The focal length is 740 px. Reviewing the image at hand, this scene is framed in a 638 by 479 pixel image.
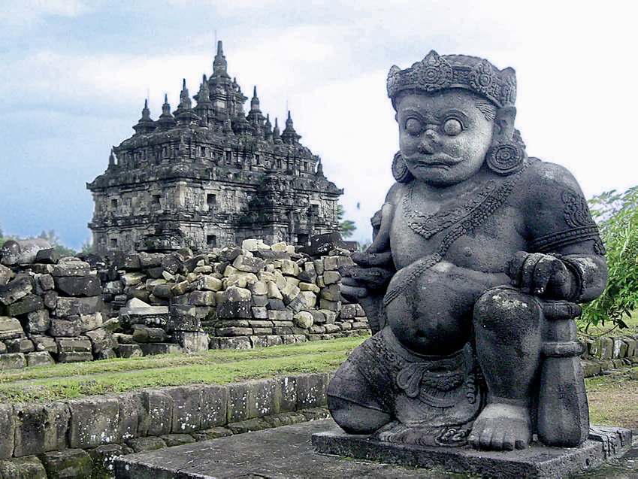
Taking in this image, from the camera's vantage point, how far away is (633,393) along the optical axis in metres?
7.17

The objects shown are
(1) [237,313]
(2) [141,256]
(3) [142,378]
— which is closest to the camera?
(3) [142,378]

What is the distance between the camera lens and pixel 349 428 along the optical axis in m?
3.74

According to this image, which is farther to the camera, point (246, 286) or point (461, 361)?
point (246, 286)

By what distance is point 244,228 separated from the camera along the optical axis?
4053cm

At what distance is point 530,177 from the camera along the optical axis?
3.66m

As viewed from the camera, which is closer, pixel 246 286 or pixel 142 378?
pixel 142 378

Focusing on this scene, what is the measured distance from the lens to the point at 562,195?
3579mm

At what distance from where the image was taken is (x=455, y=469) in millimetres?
3272

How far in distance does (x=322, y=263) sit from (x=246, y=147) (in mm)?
27923

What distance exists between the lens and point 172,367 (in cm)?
680

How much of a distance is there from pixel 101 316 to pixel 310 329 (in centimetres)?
438

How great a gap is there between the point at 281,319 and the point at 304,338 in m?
0.52

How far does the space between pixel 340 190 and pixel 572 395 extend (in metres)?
42.3

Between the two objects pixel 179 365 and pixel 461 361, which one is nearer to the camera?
pixel 461 361

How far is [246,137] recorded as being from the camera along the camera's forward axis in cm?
4219

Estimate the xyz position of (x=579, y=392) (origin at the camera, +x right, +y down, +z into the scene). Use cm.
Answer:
(119, 70, 339)

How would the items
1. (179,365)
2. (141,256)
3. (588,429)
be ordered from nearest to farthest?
(588,429), (179,365), (141,256)

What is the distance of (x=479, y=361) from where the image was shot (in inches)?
136

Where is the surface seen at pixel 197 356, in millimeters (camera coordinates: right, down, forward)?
(-1354, 1296, 8241)

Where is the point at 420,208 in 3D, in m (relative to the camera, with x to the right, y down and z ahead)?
(0.52, -0.16, 3.83)

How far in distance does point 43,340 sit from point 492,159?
23.6 ft

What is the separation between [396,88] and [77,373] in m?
4.03
